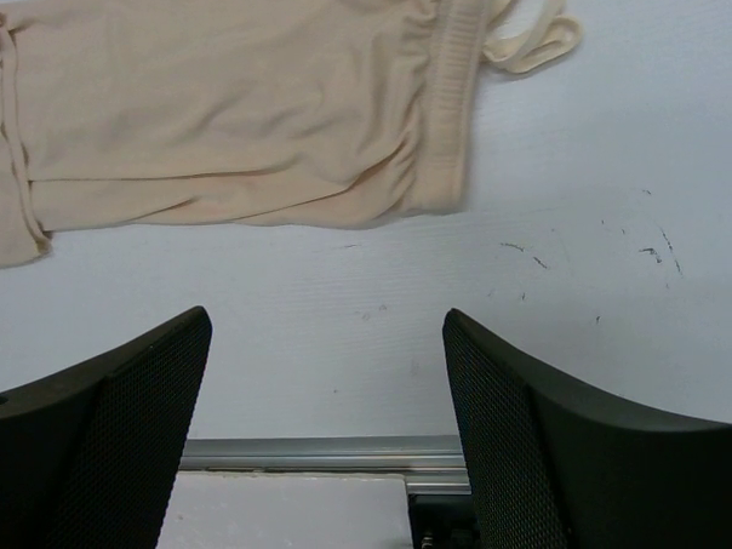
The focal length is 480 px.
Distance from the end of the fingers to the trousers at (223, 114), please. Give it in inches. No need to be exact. Close to 9 inches.
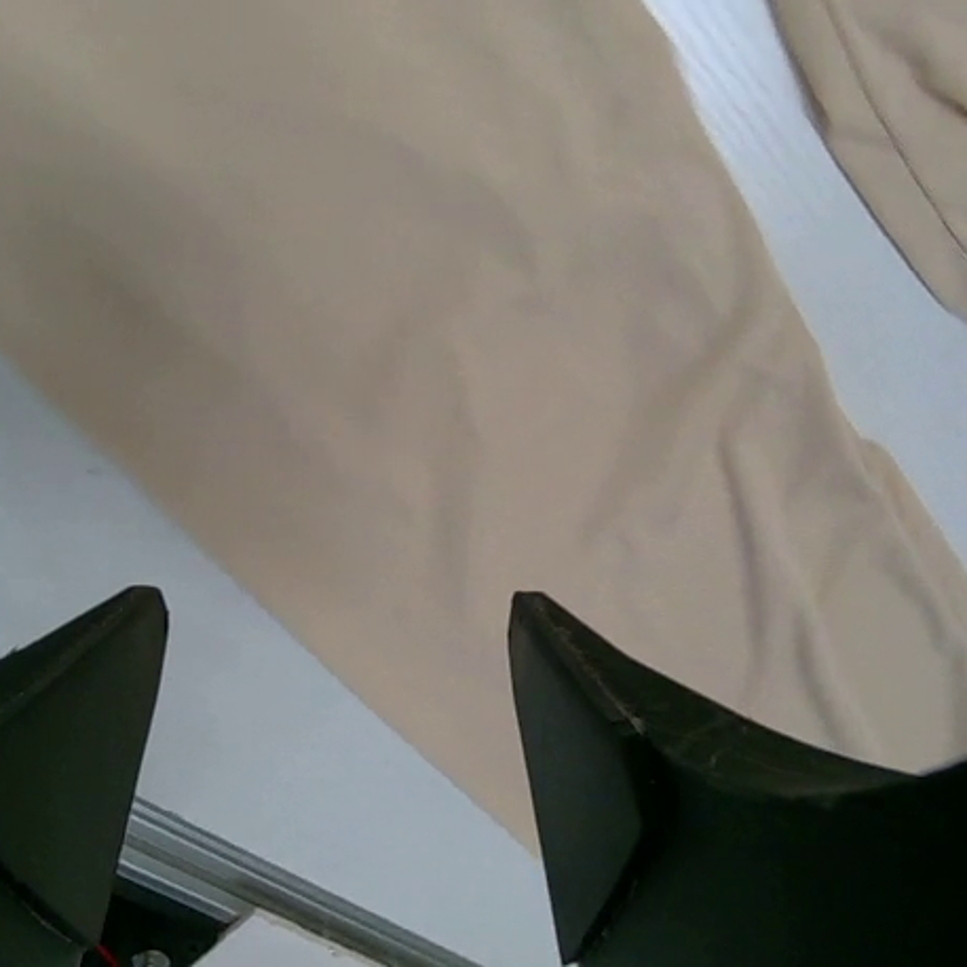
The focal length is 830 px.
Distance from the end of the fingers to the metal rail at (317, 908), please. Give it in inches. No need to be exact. Close to 14 inches.
